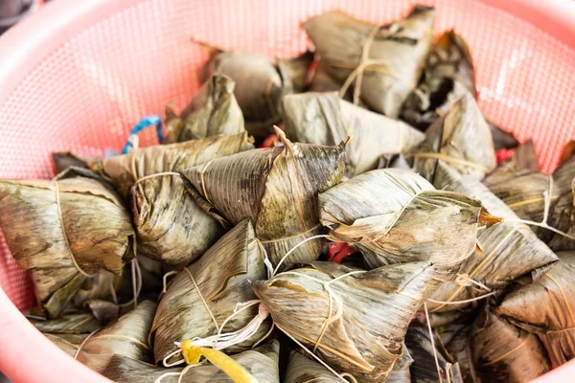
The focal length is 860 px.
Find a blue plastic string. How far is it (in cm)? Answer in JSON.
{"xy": [143, 126], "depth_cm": 60.2}
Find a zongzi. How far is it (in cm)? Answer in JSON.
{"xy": [403, 218], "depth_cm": 46.6}
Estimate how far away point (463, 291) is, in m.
0.52
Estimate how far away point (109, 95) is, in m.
0.62
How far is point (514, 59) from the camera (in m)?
0.62
